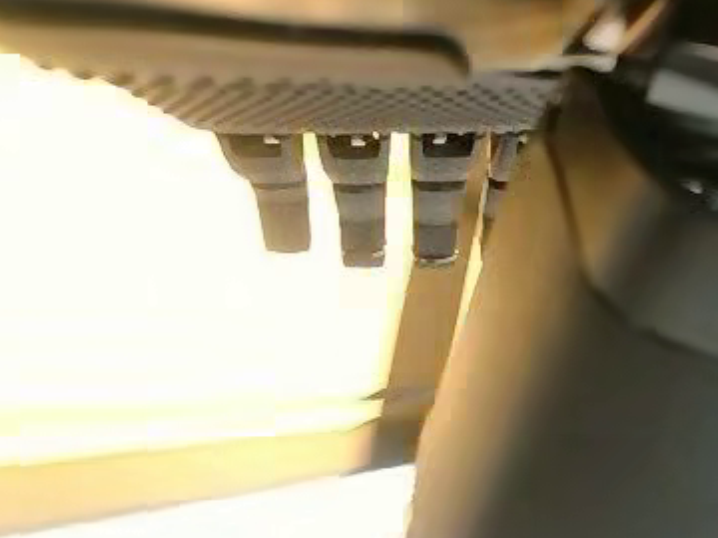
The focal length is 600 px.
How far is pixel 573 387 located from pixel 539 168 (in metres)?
0.024

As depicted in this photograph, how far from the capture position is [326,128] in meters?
0.092

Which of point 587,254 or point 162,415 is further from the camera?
point 162,415

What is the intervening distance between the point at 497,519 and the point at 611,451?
16mm

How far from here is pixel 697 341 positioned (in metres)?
0.055

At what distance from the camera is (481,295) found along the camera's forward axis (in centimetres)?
7.3

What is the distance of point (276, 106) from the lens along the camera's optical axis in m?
0.084

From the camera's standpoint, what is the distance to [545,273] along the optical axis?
63mm

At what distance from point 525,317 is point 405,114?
34mm

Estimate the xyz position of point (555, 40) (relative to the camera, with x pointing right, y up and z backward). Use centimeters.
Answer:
(2.0, 2.3, -6.1)

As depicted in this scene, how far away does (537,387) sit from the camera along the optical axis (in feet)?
0.212

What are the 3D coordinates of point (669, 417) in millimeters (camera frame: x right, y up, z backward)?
(32, -15, -59)

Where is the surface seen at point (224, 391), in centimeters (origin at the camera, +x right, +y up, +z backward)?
(-12.5, -11.5, -57.9)

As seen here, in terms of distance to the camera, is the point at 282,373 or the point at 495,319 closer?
the point at 495,319

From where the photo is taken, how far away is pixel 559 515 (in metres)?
0.066

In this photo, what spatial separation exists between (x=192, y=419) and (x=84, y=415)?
95mm

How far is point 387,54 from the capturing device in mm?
65

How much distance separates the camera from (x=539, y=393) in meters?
0.065

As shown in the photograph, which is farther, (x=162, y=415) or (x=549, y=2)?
(x=162, y=415)

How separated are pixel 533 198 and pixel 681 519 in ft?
0.131
